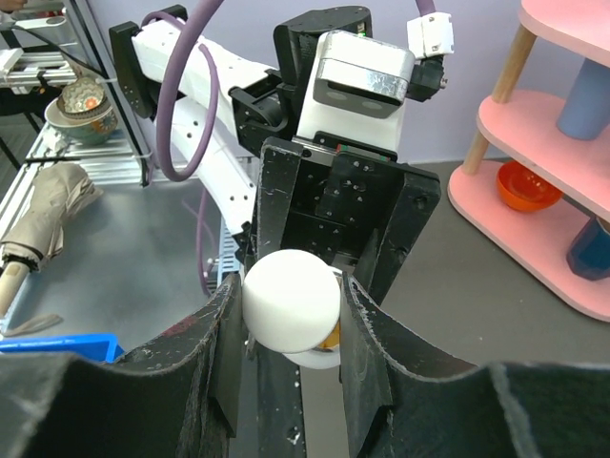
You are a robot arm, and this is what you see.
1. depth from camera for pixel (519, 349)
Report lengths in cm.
I'd estimate 56.8cm.
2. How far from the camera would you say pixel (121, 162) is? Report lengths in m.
I'd say 0.840m.
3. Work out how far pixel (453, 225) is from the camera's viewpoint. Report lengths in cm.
It's 71.9cm away.
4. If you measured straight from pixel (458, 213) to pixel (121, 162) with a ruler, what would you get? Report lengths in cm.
roughly 73.7cm
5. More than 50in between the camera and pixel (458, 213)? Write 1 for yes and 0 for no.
0
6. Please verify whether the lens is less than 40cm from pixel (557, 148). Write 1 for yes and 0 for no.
0
